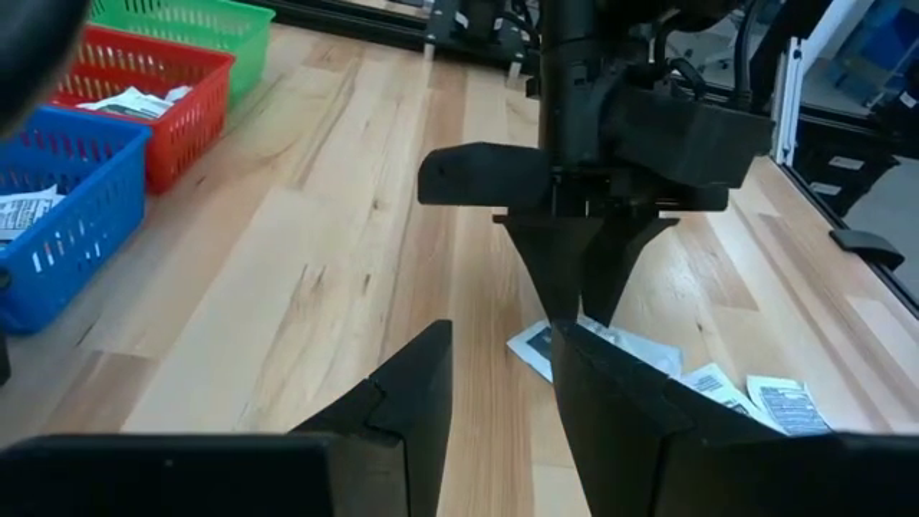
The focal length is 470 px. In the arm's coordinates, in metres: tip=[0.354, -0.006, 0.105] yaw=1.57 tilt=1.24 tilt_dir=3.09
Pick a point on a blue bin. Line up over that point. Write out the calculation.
Blue bin: pixel (75, 151)
Where the gripper would land: below the image
Offset right in the image ≈ -0.217 m
Offset up in the image ≈ 0.162 m
Image right, in the arm's axes = (cos(yaw), sin(yaw)) = (cos(1.57), sin(1.57)) = (0.001, 1.000)
Image up, in the arm's axes = (-sin(yaw), cos(yaw)) = (-1.000, 0.001)
Move = offset right · image right + offset up · image up = -0.217 · (0.001, 1.000) + 0.162 · (-1.000, 0.001) = (-0.162, -0.217) m
New position = tip + move = (0.354, -0.006) + (-0.162, -0.217) = (0.192, -0.223) m
Length of the move = √((-0.162)² + (-0.217)²) = 0.271 m
Lined up to begin with (within 0.02 m)? 0.271 ≥ 0.02, so no
